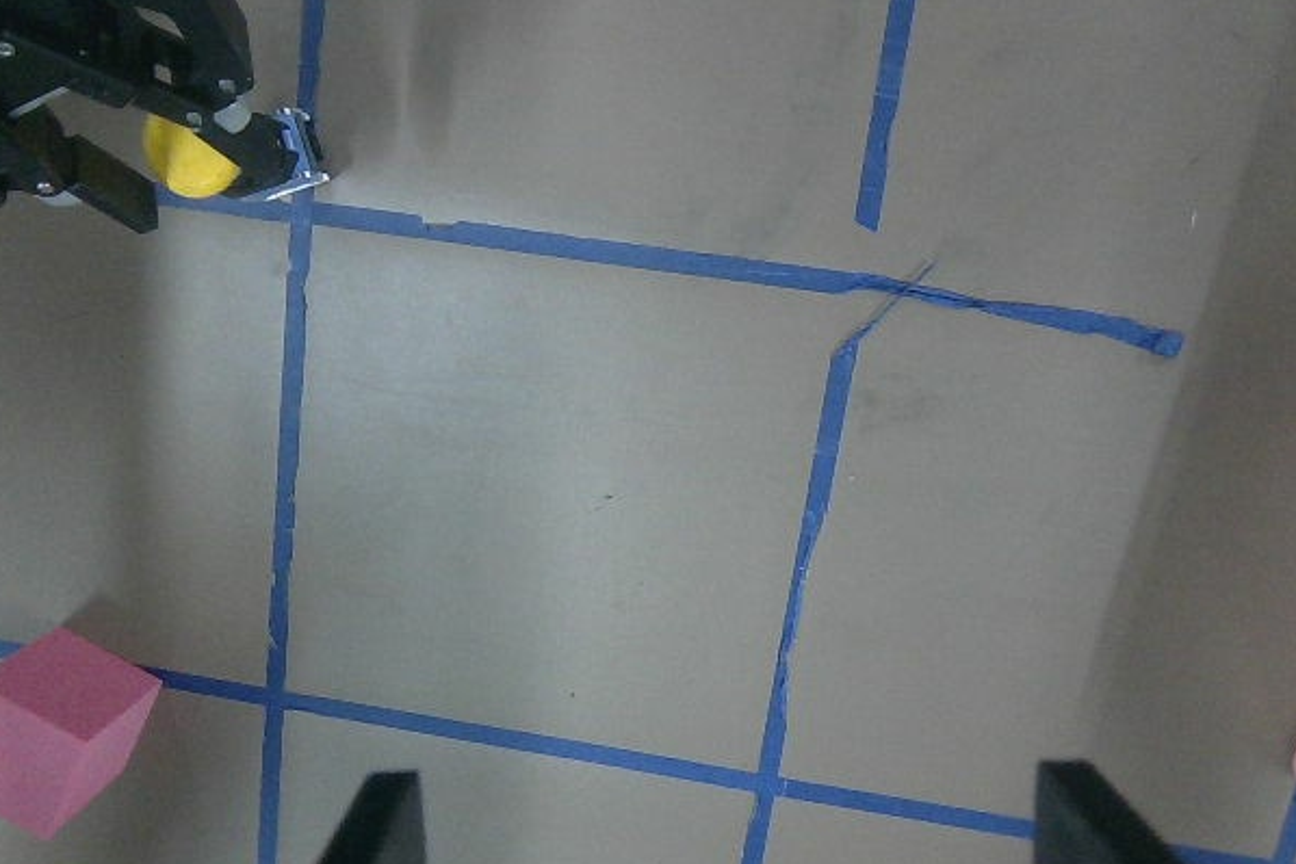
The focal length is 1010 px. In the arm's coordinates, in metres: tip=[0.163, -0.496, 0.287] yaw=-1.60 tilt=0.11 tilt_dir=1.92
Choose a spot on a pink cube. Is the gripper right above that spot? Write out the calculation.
Pink cube: pixel (48, 728)
Spot straight below the gripper: (747, 462)
Gap right in the picture ≈ -0.308 m
Gap up in the picture ≈ -0.108 m
Picture right, in the arm's axes = (cos(yaw), sin(yaw)) = (cos(-1.60), sin(-1.60)) = (-0.029, -1.000)
Picture up, in the arm's axes = (-sin(yaw), cos(yaw)) = (1.000, -0.029)
Move = gap right * picture right + gap up * picture up = -0.308 * (-0.029, -1.000) + (-0.108) * (1.000, -0.029) = (-0.099, 0.311) m
New position = tip + move = (0.163, -0.496) + (-0.099, 0.311) = (0.064, -0.185) m
Distance to move = sqrt((-0.099)^2 + 0.311^2) = 0.326 m
Lined up (within 0.02 m)? 0.326 >= 0.02, so no
